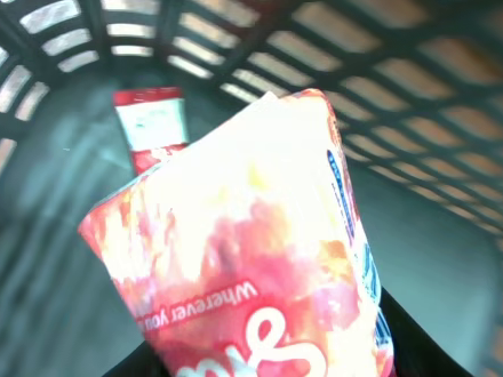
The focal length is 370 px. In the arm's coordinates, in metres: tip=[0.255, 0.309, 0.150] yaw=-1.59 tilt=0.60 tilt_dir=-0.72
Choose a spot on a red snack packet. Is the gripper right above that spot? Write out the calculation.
Red snack packet: pixel (150, 107)
Going straight down, the gripper lands at: (197, 226)
Error right in the image: about -0.027 m
Error up in the image: about 0.068 m
Image right, in the arm's axes = (cos(yaw), sin(yaw)) = (cos(-1.59), sin(-1.59)) = (-0.019, -1.000)
Image up, in the arm's axes = (-sin(yaw), cos(yaw)) = (1.000, -0.019)
Move = error right * image right + error up * image up = -0.027 * (-0.019, -1.000) + 0.068 * (1.000, -0.019) = (0.069, 0.026) m
Goal = tip + move = (0.255, 0.309) + (0.069, 0.026) = (0.324, 0.335) m
Distance to move = sqrt(0.069^2 + 0.026^2) = 0.074 m
Lined up (within 0.02 m)? 0.074 >= 0.02, so no
